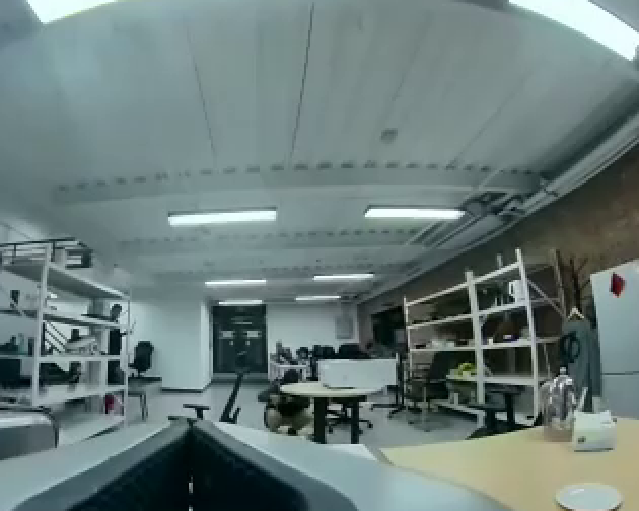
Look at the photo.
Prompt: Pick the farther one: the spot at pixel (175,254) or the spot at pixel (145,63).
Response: the spot at pixel (175,254)

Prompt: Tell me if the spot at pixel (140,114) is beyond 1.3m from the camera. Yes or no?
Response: yes

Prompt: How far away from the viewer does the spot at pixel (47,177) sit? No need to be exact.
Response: approximately 2.3m

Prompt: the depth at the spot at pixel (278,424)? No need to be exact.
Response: approximately 3.4m

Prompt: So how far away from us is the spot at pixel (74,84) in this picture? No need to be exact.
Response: approximately 1.5m

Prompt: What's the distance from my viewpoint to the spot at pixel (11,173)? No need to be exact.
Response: approximately 2.0m

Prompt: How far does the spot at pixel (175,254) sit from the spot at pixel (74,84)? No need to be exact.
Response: approximately 3.4m

